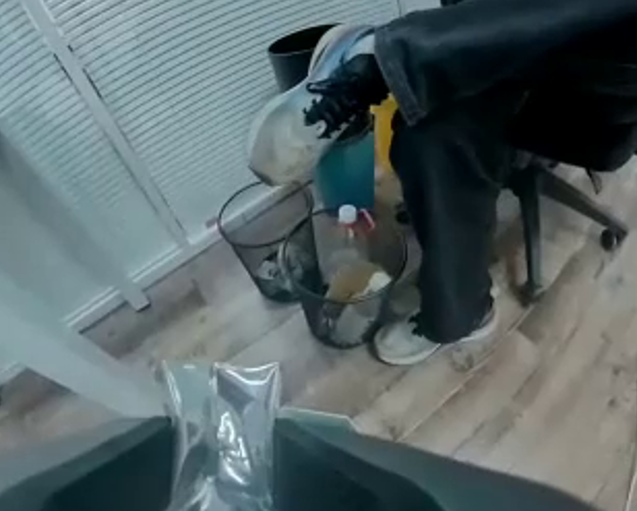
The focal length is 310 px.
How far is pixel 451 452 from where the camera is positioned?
577 mm

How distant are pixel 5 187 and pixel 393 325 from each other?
100.2cm

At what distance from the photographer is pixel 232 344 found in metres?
0.785

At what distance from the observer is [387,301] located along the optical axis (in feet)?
2.140

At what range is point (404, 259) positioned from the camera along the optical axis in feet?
1.928

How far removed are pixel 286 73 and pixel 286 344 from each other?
0.649m

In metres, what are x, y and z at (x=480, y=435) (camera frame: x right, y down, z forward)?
(0.352, 0.355, 0.589)

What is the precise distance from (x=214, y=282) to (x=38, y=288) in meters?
0.571

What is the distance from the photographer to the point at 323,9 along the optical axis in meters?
0.846

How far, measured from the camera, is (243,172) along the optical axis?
0.993 m

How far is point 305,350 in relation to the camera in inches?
29.72

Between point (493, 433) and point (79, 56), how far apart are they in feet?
3.982

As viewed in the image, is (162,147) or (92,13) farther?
(162,147)

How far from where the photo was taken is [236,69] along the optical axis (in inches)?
30.99

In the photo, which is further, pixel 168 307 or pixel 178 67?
pixel 168 307

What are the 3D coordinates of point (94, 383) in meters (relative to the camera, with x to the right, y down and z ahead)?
(-0.290, 0.175, 0.322)

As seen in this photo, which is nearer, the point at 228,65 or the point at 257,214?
the point at 228,65
